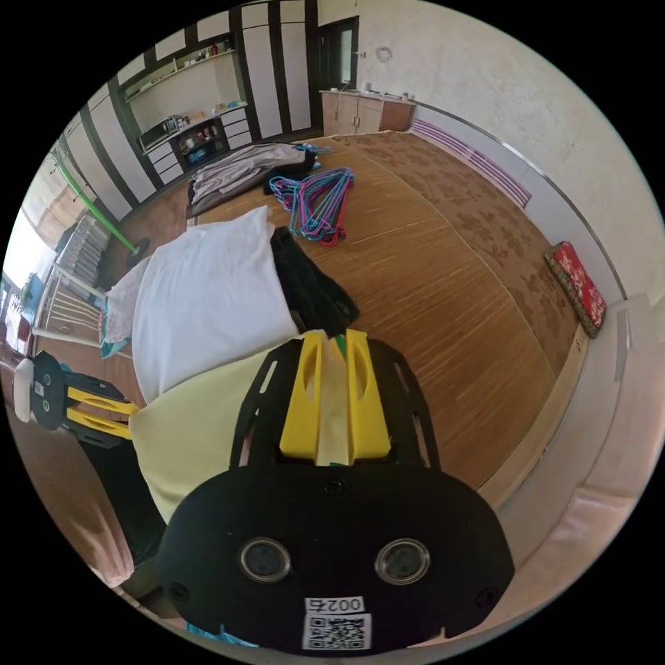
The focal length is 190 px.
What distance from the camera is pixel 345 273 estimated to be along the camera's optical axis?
646 mm

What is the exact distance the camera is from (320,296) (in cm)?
32.8

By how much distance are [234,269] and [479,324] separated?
28.63 inches

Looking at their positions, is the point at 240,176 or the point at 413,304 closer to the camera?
the point at 413,304

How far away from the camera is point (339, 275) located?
0.64 metres

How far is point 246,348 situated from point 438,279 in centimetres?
68.3

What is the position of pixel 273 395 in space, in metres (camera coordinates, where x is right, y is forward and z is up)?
(-0.026, 0.076, -0.025)

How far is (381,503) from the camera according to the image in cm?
4.0

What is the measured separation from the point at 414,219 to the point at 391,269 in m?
0.36

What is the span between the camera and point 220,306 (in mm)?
206

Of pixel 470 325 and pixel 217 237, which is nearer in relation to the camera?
pixel 217 237

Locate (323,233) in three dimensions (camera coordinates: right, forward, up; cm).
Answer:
(-4.4, 62.6, 35.5)

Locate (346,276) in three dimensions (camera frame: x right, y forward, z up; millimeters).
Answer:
(35, 642, 199)

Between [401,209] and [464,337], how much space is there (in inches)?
25.58

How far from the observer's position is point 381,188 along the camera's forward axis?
32.82 inches

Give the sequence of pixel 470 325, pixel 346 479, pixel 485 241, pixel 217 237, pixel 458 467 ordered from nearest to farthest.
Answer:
pixel 346 479, pixel 217 237, pixel 458 467, pixel 470 325, pixel 485 241

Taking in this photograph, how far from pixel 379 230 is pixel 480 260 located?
0.48 meters

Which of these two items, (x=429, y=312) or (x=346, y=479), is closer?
(x=346, y=479)

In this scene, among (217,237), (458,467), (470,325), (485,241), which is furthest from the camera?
(485,241)

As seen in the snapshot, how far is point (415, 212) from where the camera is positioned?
773 millimetres

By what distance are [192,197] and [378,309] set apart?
124.2cm

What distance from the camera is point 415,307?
59.2 cm

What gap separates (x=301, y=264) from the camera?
13.89 inches
